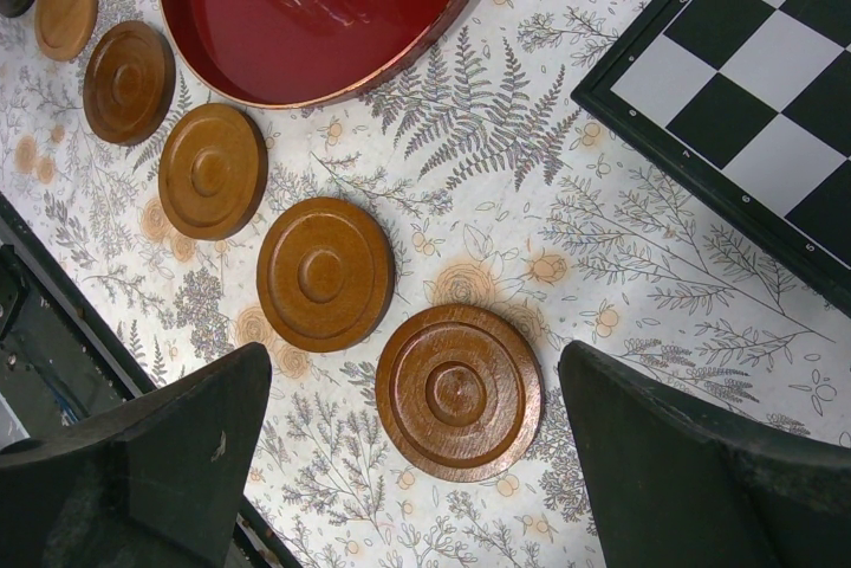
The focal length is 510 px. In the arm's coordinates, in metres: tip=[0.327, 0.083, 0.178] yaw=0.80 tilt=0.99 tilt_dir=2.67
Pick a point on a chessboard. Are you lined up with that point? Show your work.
Chessboard: pixel (755, 89)
Where the gripper would land if lowered straight down: (538, 332)
Offset right in the image ≈ 0.113 m
Offset up in the image ≈ 0.118 m
Image right, in the arm's axes = (cos(yaw), sin(yaw)) = (cos(0.80), sin(0.80)) = (0.697, 0.717)
Image up, in the arm's axes = (-sin(yaw), cos(yaw)) = (-0.717, 0.697)
Move = offset right × image right + offset up × image up = 0.113 × (0.697, 0.717) + 0.118 × (-0.717, 0.697) = (-0.006, 0.163) m
Target = tip + move = (0.327, 0.083) + (-0.006, 0.163) = (0.321, 0.246) m
Distance to move = √((-0.006)² + 0.163²) = 0.163 m
Lined up (within 0.02 m)? 0.163 ≥ 0.02, so no
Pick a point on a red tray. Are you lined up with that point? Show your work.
Red tray: pixel (285, 53)
Where the gripper would land if lowered straight down: (538, 332)
Offset right in the image ≈ -0.183 m
Offset up in the image ≈ 0.208 m
Image right, in the arm's axes = (cos(yaw), sin(yaw)) = (cos(0.80), sin(0.80)) = (0.697, 0.717)
Image up, in the arm's axes = (-sin(yaw), cos(yaw)) = (-0.717, 0.697)
Move = offset right × image right + offset up × image up = -0.183 × (0.697, 0.717) + 0.208 × (-0.717, 0.697) = (-0.277, 0.014) m
Target = tip + move = (0.327, 0.083) + (-0.277, 0.014) = (0.050, 0.097) m
Distance to move = √((-0.277)² + 0.014²) = 0.277 m
Lined up (within 0.02 m)? 0.277 ≥ 0.02, so no
